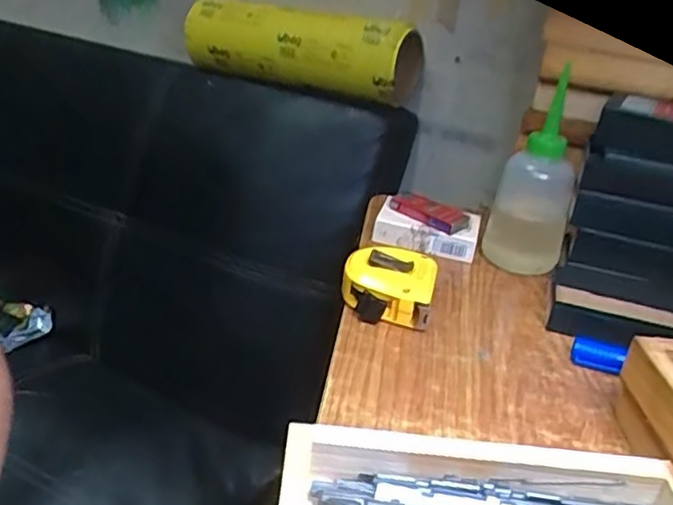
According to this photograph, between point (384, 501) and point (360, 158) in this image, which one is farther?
point (360, 158)

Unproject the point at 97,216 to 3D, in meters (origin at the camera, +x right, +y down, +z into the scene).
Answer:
(-0.368, -0.056, 0.979)

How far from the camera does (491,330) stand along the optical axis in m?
0.468

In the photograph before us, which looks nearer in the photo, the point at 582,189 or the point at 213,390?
the point at 582,189

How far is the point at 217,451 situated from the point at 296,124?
1.467 feet

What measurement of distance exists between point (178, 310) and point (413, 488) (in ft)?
2.332

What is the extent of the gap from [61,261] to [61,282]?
0.033 m

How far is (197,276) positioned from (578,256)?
54.6 cm

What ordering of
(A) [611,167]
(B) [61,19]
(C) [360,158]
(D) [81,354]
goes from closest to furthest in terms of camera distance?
(A) [611,167] → (C) [360,158] → (D) [81,354] → (B) [61,19]

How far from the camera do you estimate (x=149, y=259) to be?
3.093ft

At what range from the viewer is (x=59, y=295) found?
39.67 inches

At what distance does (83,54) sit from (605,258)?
0.925 m

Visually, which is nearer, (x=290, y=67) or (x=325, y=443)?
(x=325, y=443)

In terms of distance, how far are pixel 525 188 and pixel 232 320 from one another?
1.662ft

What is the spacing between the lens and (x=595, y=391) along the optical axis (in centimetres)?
41.4

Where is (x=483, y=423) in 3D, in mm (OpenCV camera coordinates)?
(87, 101, 376)

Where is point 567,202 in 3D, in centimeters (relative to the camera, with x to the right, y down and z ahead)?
(18.9, -4.1, 52.2)

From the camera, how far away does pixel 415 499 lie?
0.293m

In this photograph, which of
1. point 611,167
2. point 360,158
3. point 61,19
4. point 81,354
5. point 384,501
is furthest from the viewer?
point 61,19

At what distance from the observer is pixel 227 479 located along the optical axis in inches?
31.05

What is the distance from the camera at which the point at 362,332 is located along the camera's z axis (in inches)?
17.73

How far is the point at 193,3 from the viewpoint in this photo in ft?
3.037

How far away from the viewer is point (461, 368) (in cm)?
42.2
